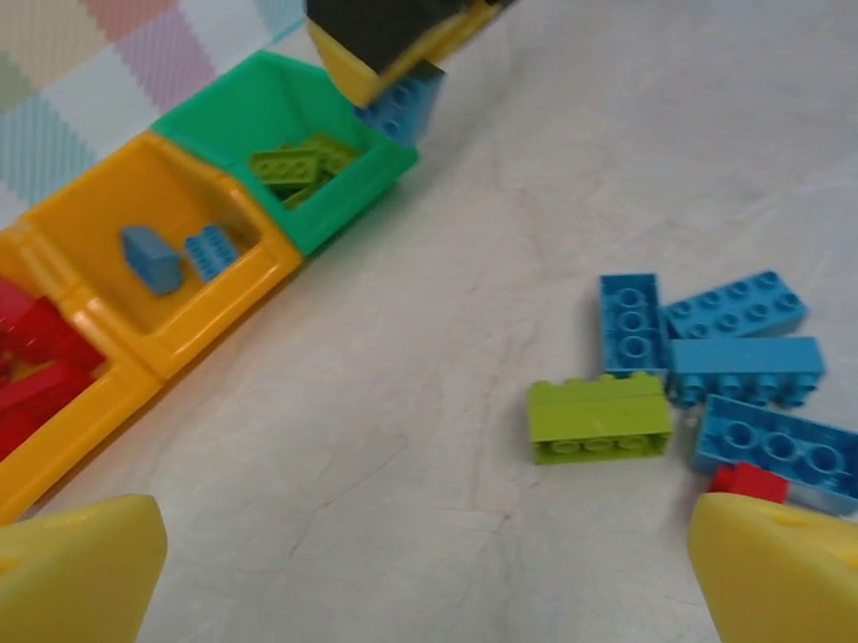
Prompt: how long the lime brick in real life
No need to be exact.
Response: 64 millimetres

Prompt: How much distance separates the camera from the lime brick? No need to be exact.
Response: 247 millimetres

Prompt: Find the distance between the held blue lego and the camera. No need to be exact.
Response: 231 millimetres

